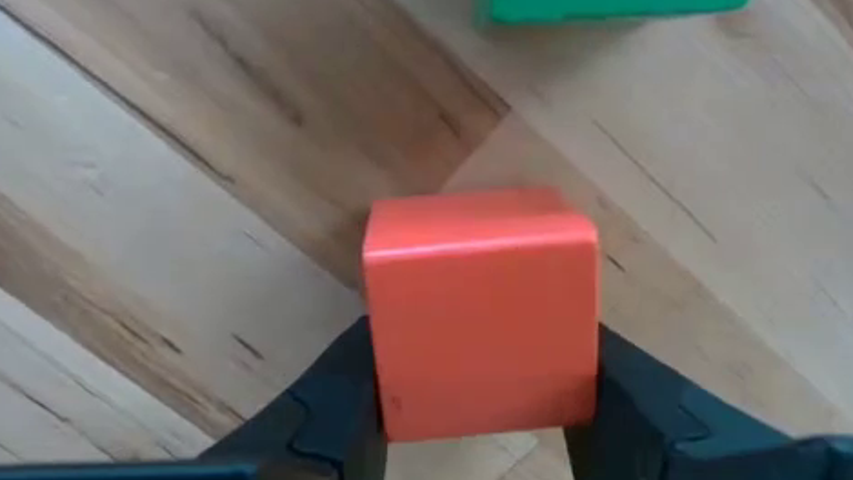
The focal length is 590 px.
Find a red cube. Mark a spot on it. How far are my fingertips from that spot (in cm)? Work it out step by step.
Where the fingertips would meet: pixel (468, 338), depth ~ 10.9 cm
Red cube: pixel (482, 310), depth ~ 7.8 cm
Forward = object depth - fingertip depth = 7.8 - 10.9 = -3.1 cm
Right of the fingertips ~ -0.1 cm
Down from the fingertips ~ -0.9 cm
Total distance = sqrt(forward**2 + right**2 + down**2) = sqrt((-3.1)**2 + (-0.1)**2 + (-0.9)**2) = 3.2 cm
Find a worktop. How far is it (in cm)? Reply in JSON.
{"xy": [93, 182], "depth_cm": 10.4}
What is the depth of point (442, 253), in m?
0.08
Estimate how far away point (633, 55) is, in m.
0.10
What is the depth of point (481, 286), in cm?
7.7
